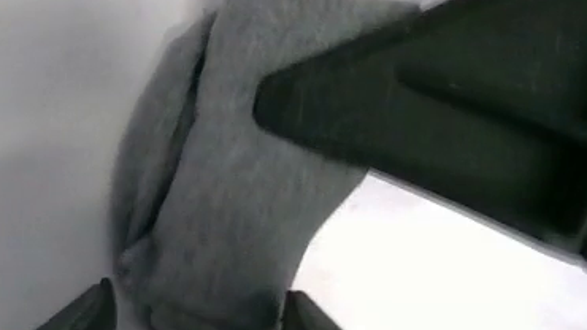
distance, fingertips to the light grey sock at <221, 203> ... 26 mm
